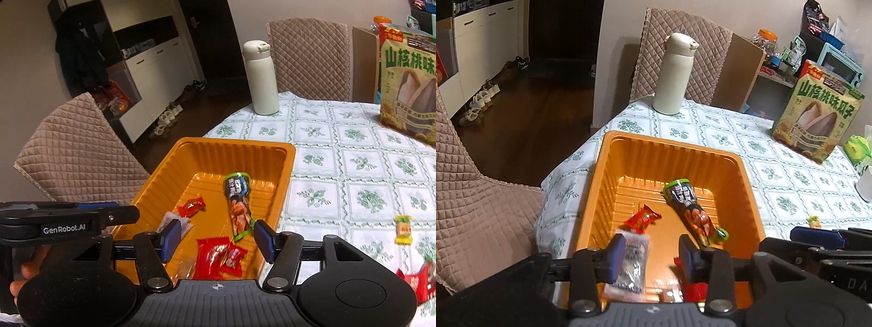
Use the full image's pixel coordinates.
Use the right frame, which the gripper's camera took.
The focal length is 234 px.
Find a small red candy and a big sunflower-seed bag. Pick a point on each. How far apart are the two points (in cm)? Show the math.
Small red candy: at (641, 220), depth ≈ 29.1 cm
Big sunflower-seed bag: at (818, 119), depth ≈ 46.1 cm
Difference in the image plane ≈ 47.7 cm
Depth difference = 46.1 − 29.1 = 17.0 cm
Distance = √(difference in the image plane² + depth difference²) = √(47.7² + 17.0²) = 50.6 cm
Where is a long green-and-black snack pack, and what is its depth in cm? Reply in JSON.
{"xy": [689, 208], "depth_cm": 31.8}
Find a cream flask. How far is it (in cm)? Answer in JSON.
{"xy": [674, 75], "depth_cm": 45.6}
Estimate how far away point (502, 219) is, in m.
0.594
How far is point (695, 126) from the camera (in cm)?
50.8
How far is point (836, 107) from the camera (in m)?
0.417
